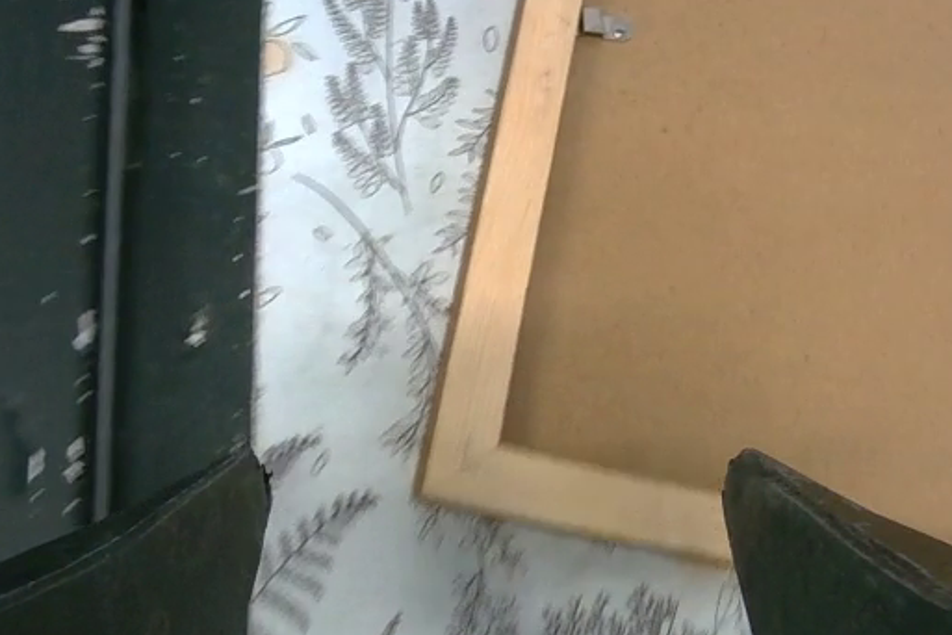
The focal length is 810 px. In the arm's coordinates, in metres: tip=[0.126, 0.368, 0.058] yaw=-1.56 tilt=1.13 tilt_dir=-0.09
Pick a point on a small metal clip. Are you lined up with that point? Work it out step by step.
Small metal clip: at (605, 26)
Where the gripper would land if it went straight down: (462, 487)
Gap right in the picture ≈ 0.042 m
Gap up in the picture ≈ 0.132 m
Picture right, in the arm's axes = (cos(yaw), sin(yaw)) = (cos(-1.56), sin(-1.56)) = (0.011, -1.000)
Picture up, in the arm's axes = (-sin(yaw), cos(yaw)) = (1.000, 0.011)
Move = gap right · picture right + gap up · picture up = 0.042 · (0.011, -1.000) + 0.132 · (1.000, 0.011) = (0.132, -0.041) m
Target = tip + move = (0.126, 0.368) + (0.132, -0.041) = (0.258, 0.327) m
Distance to move = √(0.132² + (-0.041)²) = 0.138 m
Lined up (within 0.02 m)? 0.138 ≥ 0.02, so no
